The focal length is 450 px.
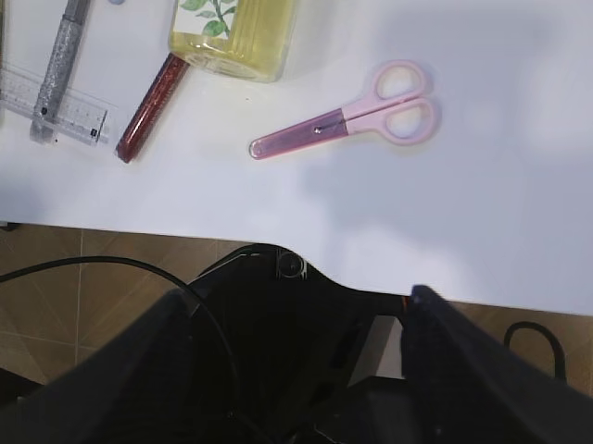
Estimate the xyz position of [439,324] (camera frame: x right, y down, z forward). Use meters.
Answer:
(0.029, 0.025, 0.095)

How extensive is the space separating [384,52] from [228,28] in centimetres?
10.0

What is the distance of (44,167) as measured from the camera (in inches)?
14.62

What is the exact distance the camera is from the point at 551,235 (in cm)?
26.4

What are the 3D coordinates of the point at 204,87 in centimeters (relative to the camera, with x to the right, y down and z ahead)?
(-6.8, -8.4, 32.8)

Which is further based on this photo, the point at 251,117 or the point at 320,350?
the point at 320,350

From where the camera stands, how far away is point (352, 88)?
29.7 centimetres

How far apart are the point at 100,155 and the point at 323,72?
0.185 meters

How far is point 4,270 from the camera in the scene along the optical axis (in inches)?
54.44

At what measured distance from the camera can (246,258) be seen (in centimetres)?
107.0

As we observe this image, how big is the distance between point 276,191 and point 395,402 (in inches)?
5.89

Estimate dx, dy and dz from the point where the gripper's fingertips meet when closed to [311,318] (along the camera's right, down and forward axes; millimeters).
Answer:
(24, 171, 659)

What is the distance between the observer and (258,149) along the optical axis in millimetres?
314

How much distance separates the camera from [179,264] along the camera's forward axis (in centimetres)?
120.0

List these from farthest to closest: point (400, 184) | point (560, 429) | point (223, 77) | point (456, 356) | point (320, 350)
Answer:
point (320, 350) > point (223, 77) > point (400, 184) > point (456, 356) > point (560, 429)

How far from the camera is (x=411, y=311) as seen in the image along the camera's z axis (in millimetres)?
109

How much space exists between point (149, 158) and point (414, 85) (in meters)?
0.197

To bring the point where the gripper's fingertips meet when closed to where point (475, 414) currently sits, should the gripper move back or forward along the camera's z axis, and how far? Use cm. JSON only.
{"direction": "back", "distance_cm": 4.3}

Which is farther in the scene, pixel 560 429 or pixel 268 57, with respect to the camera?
pixel 268 57

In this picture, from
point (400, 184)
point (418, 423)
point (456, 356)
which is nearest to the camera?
point (456, 356)

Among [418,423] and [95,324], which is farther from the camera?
[95,324]

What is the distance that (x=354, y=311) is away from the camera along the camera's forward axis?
0.844 meters

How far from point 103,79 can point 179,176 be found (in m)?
0.101

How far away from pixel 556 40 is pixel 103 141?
316 mm

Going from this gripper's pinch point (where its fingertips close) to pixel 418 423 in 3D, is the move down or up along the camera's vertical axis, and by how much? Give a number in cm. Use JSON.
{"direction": "down", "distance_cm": 9.7}

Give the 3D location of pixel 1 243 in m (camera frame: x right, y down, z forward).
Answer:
(-0.897, 0.119, 1.385)

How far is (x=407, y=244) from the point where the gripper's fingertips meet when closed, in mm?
180
